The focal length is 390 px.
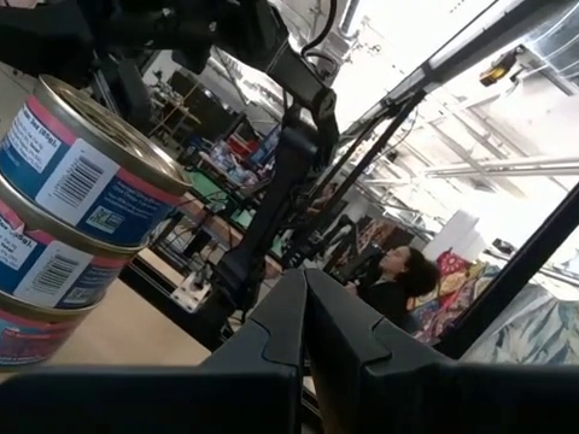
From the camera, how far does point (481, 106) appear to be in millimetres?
3951

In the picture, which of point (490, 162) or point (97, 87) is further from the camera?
point (490, 162)

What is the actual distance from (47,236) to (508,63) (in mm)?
3800

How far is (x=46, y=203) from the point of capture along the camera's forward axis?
0.16 metres

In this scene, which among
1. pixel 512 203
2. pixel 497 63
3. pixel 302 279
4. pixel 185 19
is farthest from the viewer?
pixel 512 203

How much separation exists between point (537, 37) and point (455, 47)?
0.55m

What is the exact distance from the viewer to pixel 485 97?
3785 millimetres

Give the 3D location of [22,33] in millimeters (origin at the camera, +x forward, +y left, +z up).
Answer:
(210, 150, 103)

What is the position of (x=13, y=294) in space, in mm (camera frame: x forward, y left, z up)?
(173, 128, -36)

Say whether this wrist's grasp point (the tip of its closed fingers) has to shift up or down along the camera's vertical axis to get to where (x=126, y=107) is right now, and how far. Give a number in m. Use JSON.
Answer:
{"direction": "up", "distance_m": 0.089}

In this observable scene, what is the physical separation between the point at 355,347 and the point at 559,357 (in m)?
3.04

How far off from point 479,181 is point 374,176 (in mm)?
1134

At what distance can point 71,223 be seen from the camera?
0.17 m

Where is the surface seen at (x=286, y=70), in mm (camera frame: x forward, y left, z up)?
(444, 4, 166)

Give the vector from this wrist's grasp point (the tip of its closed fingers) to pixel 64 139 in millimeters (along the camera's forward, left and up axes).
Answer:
(48, 99, 53)

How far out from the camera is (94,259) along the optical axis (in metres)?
0.18

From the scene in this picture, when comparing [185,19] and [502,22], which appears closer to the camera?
[185,19]

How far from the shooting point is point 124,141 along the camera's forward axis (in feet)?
0.61

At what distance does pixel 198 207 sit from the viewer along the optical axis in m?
1.78

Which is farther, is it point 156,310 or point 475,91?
point 475,91

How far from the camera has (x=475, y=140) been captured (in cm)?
427.9

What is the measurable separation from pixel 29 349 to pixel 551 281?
14.493 feet

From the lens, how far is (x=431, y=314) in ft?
12.60

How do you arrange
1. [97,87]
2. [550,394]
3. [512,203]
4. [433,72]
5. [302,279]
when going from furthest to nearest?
[512,203] > [433,72] > [97,87] > [302,279] > [550,394]

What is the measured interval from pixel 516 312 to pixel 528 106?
71.04 inches

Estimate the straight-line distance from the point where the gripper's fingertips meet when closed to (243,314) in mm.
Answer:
625

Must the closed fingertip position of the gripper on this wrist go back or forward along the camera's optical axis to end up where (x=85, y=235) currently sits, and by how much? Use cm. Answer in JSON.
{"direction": "forward", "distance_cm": 6.3}
